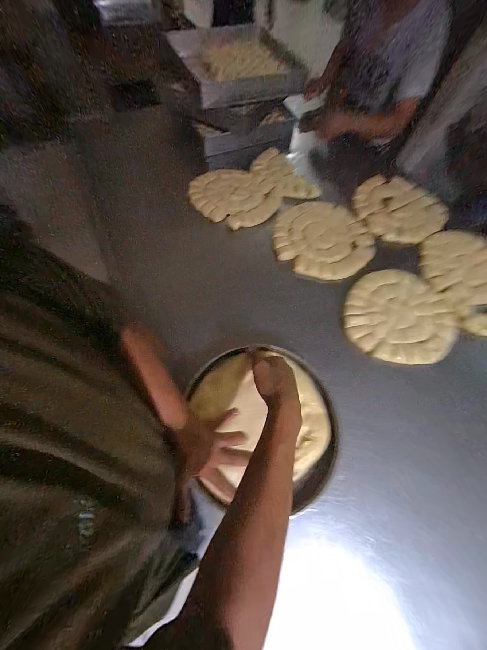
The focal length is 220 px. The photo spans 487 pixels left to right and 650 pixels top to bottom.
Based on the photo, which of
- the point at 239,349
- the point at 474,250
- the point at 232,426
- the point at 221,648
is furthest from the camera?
the point at 474,250

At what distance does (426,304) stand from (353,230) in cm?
29.9

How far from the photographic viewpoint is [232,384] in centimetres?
47.8

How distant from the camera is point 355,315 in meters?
0.569

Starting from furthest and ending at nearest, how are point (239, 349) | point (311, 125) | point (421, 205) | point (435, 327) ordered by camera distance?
point (311, 125) → point (421, 205) → point (435, 327) → point (239, 349)

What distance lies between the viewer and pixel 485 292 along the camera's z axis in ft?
2.018

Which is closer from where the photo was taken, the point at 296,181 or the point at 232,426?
the point at 232,426

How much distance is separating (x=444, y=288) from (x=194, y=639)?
2.702 ft

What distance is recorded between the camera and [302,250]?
0.650 m

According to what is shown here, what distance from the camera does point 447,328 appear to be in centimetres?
56.4

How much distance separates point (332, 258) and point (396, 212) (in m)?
0.326

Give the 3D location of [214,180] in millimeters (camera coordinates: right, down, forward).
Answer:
(-99, -494, 742)

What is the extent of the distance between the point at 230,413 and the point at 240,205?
620 mm

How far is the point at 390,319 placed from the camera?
563mm

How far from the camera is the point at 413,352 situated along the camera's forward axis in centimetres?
53.5

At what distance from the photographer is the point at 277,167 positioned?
764 millimetres

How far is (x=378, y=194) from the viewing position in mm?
749

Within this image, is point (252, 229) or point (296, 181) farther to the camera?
point (296, 181)

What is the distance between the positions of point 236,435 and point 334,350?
0.307 m

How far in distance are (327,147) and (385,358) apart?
782 millimetres

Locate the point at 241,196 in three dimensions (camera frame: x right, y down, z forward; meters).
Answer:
(-0.008, -0.420, 0.707)

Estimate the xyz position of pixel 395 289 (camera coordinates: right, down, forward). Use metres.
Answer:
(0.422, -0.099, 0.603)

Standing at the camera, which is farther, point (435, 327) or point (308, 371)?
point (435, 327)
